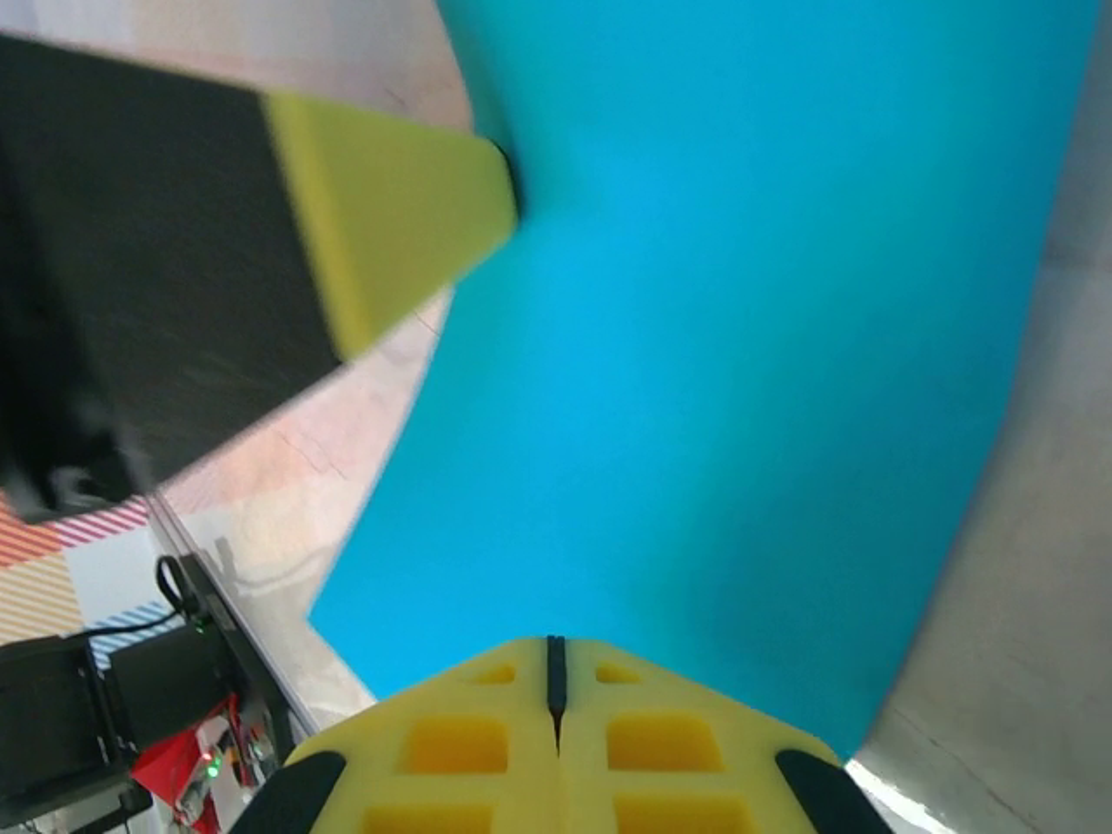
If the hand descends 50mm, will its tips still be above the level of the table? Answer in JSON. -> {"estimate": false}
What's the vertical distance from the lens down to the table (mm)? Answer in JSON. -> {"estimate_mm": 73}
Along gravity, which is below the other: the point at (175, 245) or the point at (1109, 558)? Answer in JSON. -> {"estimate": "point at (1109, 558)"}
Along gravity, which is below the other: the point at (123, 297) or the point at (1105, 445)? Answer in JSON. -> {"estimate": "point at (1105, 445)"}
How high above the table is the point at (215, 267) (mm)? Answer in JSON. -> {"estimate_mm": 50}
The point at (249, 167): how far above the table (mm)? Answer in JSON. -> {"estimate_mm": 45}
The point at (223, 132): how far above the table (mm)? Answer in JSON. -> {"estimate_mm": 47}
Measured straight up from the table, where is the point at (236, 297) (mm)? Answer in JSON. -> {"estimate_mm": 49}
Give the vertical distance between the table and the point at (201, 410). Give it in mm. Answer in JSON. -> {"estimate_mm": 54}
